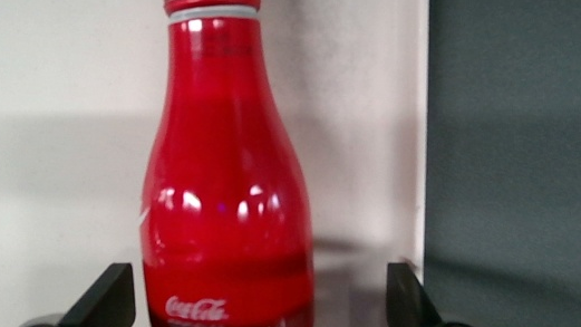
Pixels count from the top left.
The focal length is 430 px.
Query: For alignment with the bottle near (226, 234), how should the TCP move sideways and vertically in the tool frame? (Unit: inches) Round it. Tell me briefly.
Result: 0 in left and 1 in up should do it.
